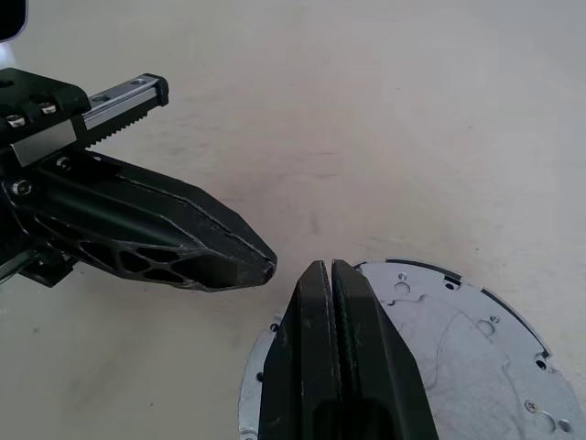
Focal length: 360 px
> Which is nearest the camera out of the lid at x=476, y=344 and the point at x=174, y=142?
That would be the lid at x=476, y=344.
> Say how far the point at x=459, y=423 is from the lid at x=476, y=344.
Around 2.3 centimeters.
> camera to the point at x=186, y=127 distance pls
Close to 25.9 centimeters.
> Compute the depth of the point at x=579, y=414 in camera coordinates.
Around 9.2 centimeters.
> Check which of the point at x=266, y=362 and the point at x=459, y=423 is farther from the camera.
The point at x=459, y=423, I'd say.
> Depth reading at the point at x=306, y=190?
Maybe 20.7 centimeters.
